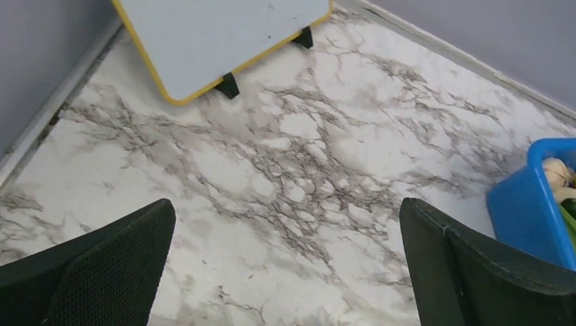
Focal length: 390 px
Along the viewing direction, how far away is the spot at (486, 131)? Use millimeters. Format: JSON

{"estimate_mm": 627}

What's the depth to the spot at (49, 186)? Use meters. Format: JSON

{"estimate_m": 0.431}

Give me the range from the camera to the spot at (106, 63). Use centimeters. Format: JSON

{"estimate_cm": 49.8}

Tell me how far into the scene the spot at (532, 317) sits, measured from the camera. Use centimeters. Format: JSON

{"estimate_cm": 6.5}

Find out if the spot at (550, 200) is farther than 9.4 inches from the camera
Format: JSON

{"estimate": true}

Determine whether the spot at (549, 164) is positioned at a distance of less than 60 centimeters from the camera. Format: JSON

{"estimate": true}

